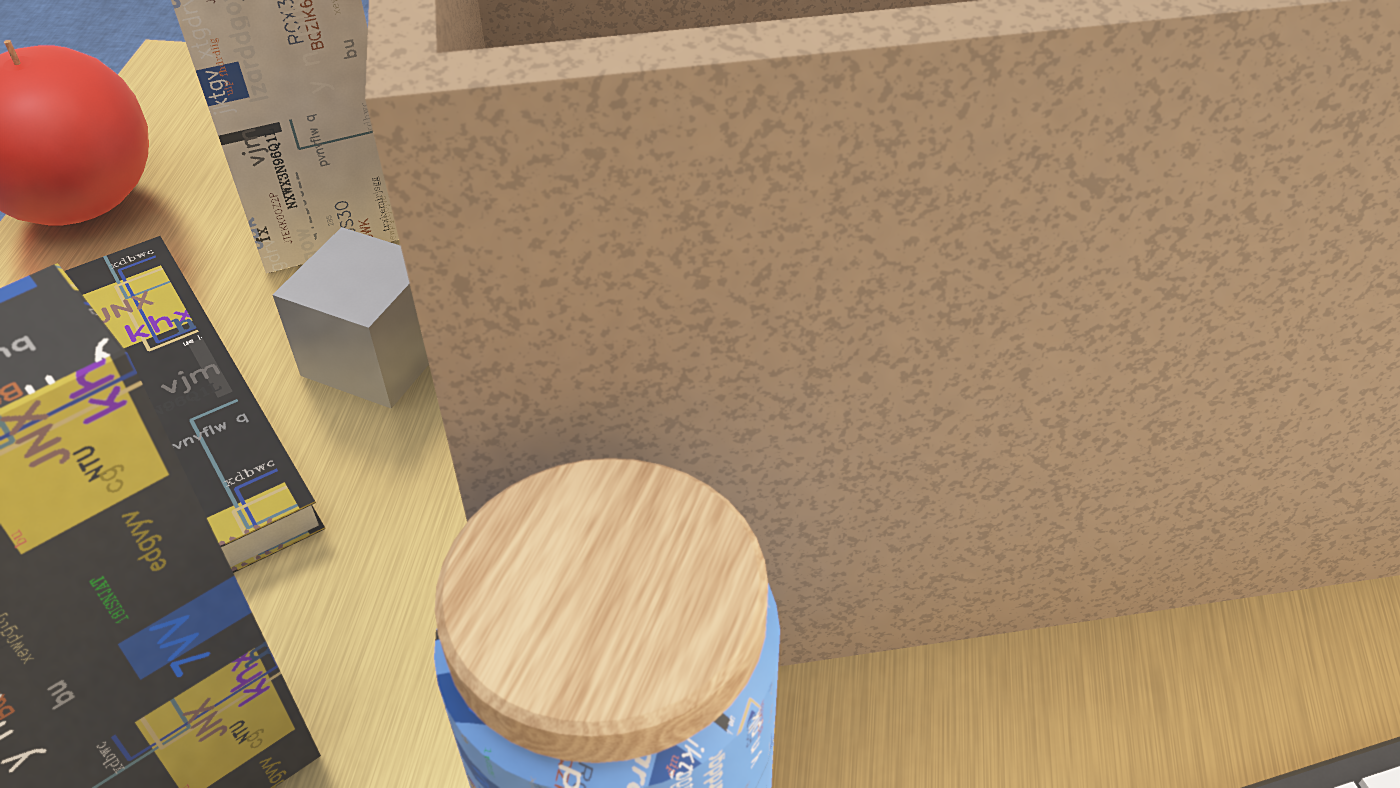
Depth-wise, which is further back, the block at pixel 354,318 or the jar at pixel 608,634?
The block.
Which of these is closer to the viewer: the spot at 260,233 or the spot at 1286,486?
The spot at 1286,486.
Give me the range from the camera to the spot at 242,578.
43.0 cm.
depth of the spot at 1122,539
38.2 cm.
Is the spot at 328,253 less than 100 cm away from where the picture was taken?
Yes.
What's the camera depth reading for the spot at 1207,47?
25.7 cm.
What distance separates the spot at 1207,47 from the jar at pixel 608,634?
17.0 cm.
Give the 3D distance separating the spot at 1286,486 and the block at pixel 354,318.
31.1 cm.
